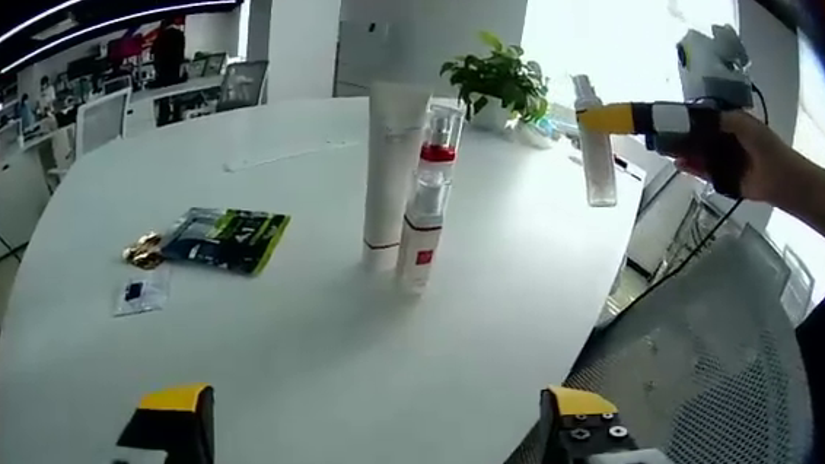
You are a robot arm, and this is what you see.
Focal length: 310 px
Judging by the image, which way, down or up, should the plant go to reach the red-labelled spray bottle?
down

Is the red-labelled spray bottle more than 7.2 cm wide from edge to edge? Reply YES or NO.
NO

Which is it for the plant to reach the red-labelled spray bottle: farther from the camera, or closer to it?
closer

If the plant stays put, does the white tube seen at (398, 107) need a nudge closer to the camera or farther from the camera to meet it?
farther

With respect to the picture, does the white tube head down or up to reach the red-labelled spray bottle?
down

